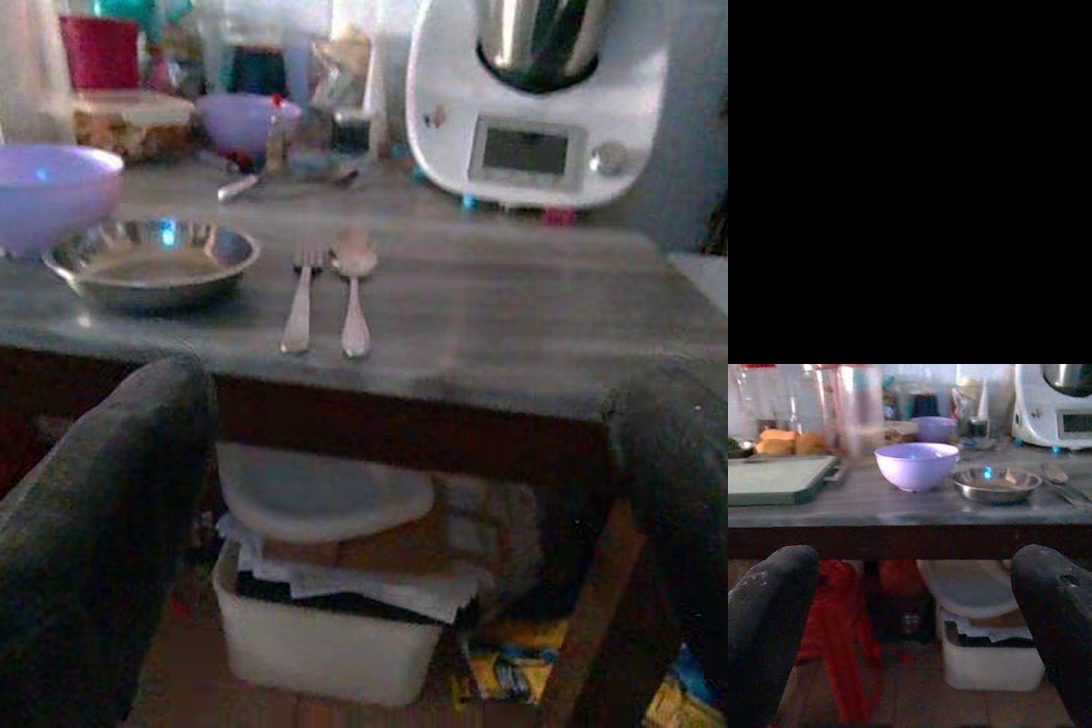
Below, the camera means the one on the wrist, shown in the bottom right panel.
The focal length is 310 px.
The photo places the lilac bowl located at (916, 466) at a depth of 45 cm.
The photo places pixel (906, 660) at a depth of 104 cm.
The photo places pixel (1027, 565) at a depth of 9 cm.
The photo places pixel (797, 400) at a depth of 86 cm.
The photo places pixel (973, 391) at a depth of 90 cm.
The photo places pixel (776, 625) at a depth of 7 cm.
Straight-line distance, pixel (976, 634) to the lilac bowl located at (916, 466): 56 cm.
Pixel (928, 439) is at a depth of 83 cm.
